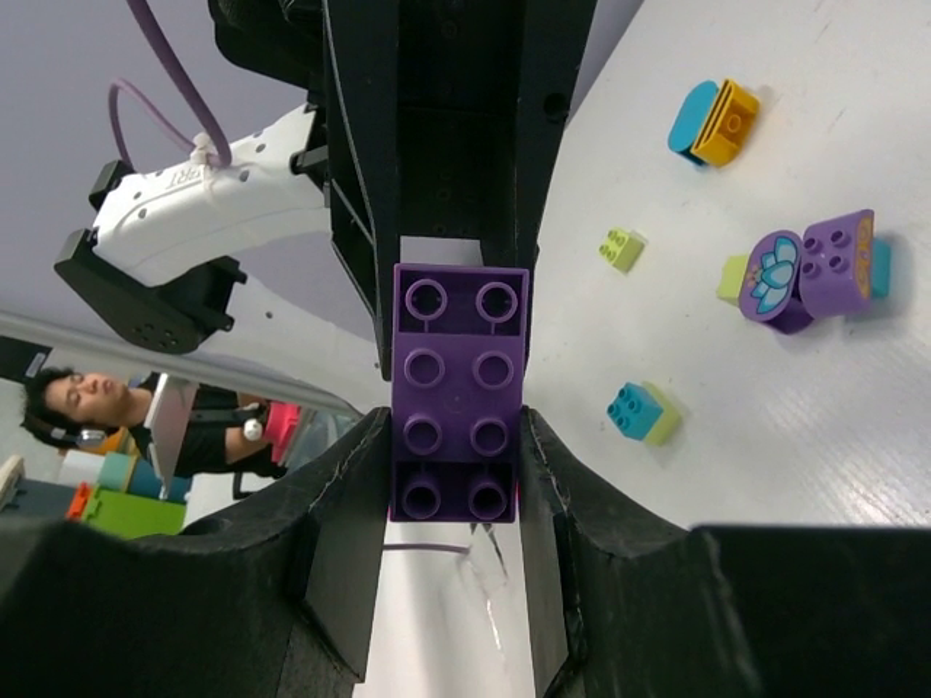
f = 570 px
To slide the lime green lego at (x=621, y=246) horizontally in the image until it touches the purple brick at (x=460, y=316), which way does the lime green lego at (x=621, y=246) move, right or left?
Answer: Left.
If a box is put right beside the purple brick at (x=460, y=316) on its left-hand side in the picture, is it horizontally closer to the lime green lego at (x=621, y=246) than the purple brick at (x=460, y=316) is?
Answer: No.
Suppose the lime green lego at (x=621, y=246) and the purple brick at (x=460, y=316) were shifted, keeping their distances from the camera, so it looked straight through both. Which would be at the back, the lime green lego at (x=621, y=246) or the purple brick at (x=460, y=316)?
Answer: The lime green lego.
